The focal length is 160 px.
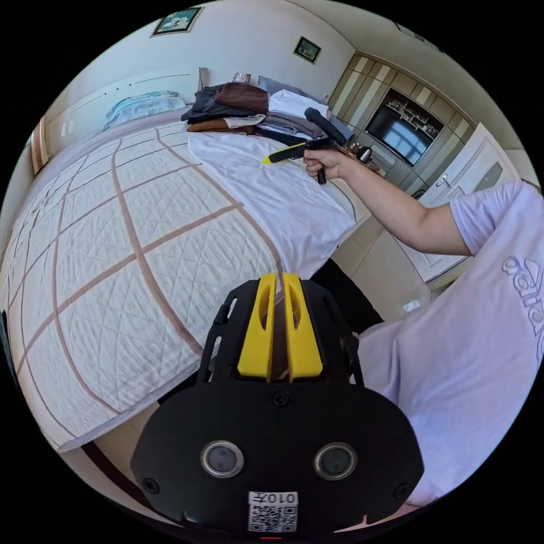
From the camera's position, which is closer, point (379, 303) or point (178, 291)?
point (178, 291)

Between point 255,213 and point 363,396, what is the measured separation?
0.987ft

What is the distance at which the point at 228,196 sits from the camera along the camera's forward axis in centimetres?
28.9

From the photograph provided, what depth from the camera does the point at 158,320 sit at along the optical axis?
0.569ft

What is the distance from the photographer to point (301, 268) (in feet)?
1.078

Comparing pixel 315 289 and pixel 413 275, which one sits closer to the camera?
pixel 315 289

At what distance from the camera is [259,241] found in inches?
10.56

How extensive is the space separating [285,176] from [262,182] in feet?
0.274

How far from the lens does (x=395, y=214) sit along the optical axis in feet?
0.925

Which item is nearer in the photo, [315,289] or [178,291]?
[315,289]

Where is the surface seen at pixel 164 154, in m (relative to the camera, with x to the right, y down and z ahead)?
(-0.332, -0.375, 0.323)

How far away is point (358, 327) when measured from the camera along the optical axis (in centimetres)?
36.1

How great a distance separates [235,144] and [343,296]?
61.8 cm

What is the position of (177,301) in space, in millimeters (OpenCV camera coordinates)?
(-130, 31, 189)

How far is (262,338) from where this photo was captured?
7.5cm

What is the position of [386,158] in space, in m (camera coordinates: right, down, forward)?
(2.213, -2.346, 2.095)

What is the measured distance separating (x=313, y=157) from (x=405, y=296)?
177.9 centimetres

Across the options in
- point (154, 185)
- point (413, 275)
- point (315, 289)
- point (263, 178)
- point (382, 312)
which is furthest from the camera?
point (413, 275)

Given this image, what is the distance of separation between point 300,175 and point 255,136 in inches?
16.64

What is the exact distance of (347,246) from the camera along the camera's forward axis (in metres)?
1.358

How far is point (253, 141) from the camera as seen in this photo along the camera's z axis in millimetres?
484

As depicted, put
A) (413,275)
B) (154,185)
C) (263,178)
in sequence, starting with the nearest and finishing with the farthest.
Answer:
1. (154,185)
2. (263,178)
3. (413,275)

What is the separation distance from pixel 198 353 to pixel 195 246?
164 millimetres
